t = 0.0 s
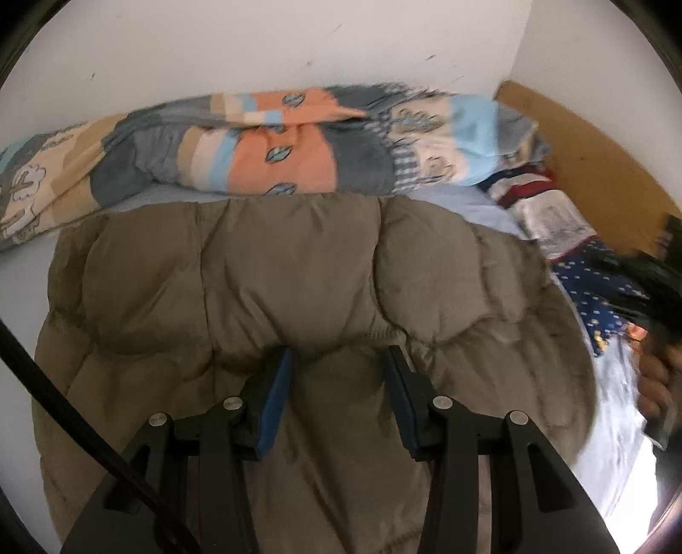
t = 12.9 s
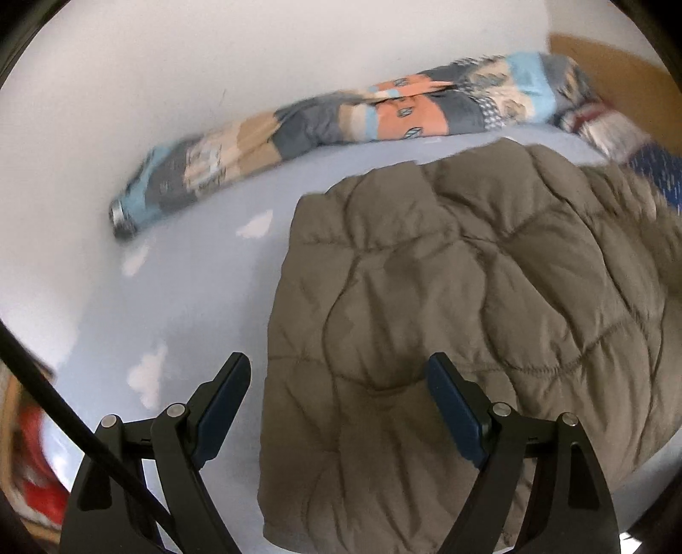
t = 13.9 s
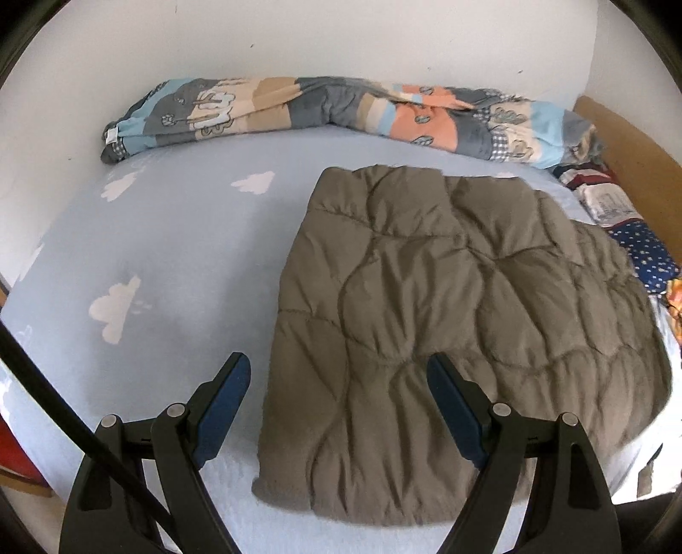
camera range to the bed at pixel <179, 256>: 0.305 m
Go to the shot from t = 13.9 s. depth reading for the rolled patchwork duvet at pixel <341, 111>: 0.571 m
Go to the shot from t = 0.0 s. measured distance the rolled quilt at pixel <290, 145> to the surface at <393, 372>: 0.405 m
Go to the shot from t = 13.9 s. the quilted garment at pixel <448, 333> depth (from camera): 0.149 m
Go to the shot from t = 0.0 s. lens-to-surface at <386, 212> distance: 0.149 m
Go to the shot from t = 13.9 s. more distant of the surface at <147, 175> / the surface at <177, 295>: the surface at <147, 175>
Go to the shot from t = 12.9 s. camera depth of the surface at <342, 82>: 0.836 m
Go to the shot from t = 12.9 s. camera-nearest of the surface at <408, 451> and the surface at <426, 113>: the surface at <408, 451>
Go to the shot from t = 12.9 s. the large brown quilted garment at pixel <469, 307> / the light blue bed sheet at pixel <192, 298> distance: 0.368 m
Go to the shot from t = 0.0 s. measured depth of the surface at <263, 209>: 0.134 m
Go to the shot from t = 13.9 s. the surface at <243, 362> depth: 0.107 m
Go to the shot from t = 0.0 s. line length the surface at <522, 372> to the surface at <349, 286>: 0.120 m
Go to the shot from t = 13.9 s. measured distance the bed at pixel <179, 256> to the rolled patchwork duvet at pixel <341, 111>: 0.536 m
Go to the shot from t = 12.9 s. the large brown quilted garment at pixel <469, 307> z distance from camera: 0.129 m
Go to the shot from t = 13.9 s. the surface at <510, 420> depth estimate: 0.061 m
